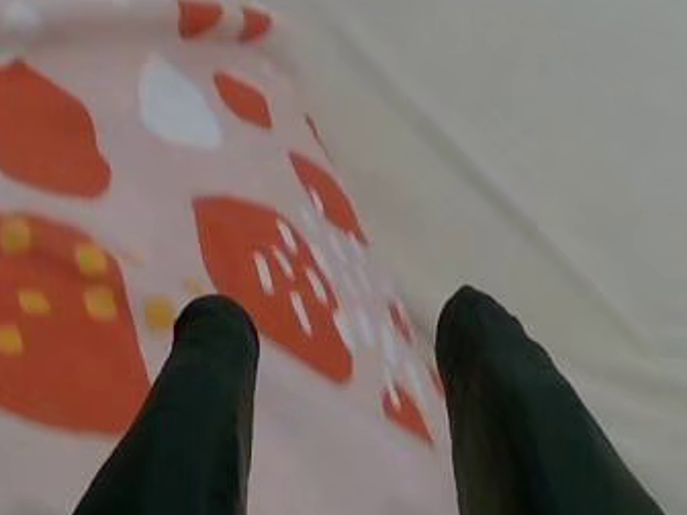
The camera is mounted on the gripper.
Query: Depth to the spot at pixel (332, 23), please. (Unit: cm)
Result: 69.4
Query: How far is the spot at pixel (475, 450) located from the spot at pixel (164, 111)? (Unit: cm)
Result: 27.8
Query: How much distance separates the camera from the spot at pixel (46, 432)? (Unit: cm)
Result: 19.2
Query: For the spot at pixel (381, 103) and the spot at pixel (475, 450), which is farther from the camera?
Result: spot at pixel (381, 103)
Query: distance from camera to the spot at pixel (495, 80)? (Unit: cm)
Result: 63.7
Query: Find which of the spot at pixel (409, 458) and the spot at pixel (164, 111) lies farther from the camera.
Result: spot at pixel (164, 111)
